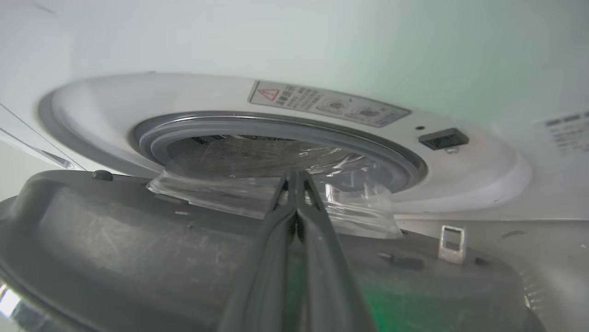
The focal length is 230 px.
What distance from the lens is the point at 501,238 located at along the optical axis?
460 millimetres
